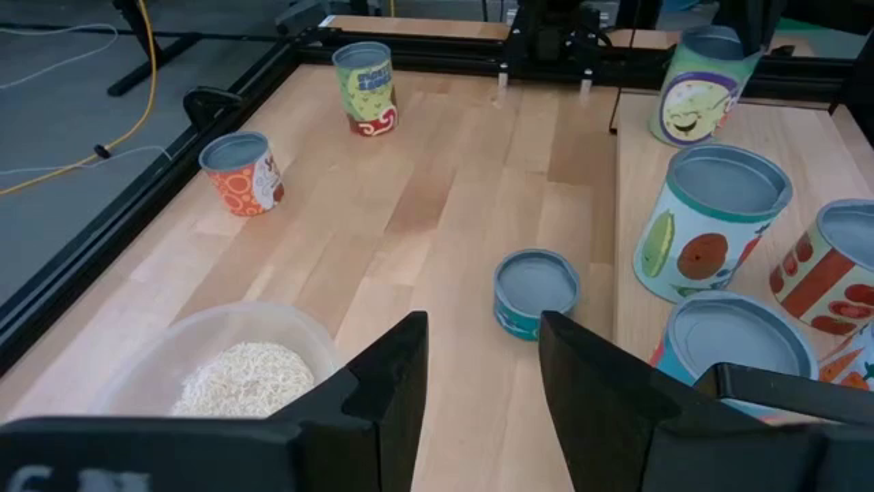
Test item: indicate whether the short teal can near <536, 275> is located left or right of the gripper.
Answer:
right
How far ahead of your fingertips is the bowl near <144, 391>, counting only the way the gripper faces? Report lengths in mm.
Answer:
roughly 142 mm
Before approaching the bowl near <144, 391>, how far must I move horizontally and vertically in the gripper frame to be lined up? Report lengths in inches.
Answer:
8.1 in left, 5.1 in down
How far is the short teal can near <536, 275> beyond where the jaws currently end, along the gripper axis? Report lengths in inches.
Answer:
roughly 8.6 in
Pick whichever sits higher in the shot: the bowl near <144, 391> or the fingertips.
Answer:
the fingertips
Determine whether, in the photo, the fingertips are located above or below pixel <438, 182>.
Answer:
below
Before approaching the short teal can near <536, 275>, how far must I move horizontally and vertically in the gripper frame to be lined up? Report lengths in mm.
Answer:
62 mm right, 80 mm down
